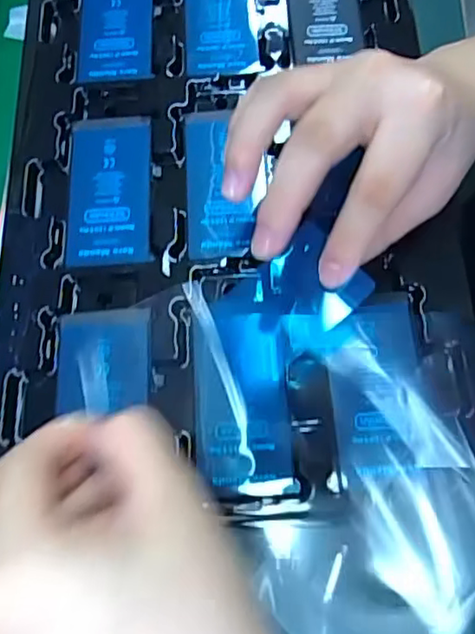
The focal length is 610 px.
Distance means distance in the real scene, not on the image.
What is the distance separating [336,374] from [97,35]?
0.773 ft

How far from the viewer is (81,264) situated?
0.309m

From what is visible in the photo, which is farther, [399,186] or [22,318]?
[22,318]

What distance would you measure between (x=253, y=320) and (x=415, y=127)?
12.2 cm

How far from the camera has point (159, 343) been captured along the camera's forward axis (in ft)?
0.975

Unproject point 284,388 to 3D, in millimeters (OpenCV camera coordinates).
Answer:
(22, 31, 292)

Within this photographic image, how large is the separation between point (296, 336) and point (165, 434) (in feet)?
0.315

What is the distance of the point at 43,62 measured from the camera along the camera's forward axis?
1.079 ft

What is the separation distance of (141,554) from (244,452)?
0.097m

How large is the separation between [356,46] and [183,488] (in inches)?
10.08

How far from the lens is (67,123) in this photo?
0.324 metres

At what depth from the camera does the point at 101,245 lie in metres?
0.310

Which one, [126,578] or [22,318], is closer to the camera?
[126,578]

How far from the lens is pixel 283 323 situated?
0.298m

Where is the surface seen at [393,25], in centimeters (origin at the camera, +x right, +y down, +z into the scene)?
(9.0, -16.8, 32.9)

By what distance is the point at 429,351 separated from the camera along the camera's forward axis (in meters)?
0.285

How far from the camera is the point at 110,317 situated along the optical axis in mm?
303

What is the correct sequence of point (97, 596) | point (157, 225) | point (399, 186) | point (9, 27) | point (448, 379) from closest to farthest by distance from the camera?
1. point (97, 596)
2. point (399, 186)
3. point (448, 379)
4. point (157, 225)
5. point (9, 27)

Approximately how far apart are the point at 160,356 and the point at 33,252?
0.271ft

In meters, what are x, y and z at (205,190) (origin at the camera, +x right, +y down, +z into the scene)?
(-0.017, -0.066, 0.314)

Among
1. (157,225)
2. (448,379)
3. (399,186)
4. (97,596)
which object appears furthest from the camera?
(157,225)

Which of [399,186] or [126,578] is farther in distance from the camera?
[399,186]

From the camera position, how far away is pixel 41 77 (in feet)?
1.073
